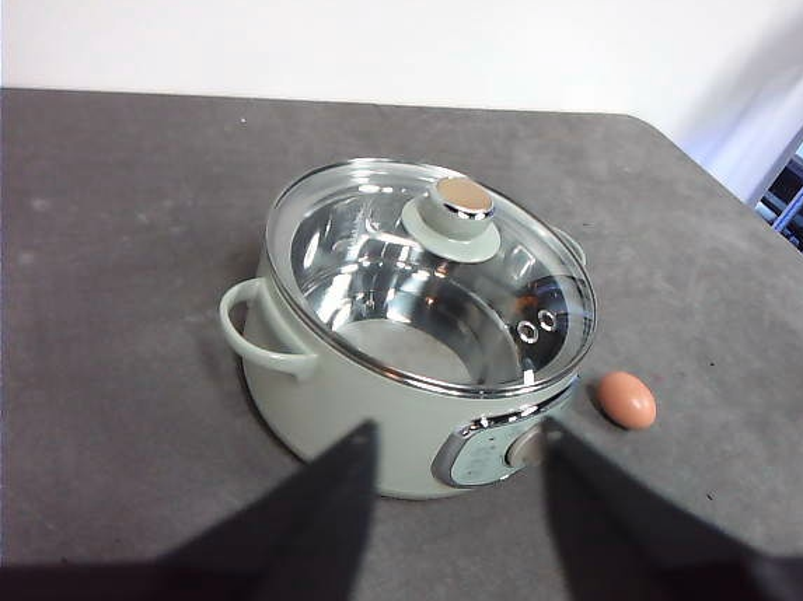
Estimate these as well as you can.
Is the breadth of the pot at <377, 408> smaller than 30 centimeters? yep
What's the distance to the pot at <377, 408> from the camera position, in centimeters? 37.0 centimeters
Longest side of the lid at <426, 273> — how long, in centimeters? 23.0 centimeters
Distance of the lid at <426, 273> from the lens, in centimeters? 54.1 centimeters
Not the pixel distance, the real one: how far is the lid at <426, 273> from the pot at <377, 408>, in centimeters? 19.4 centimeters
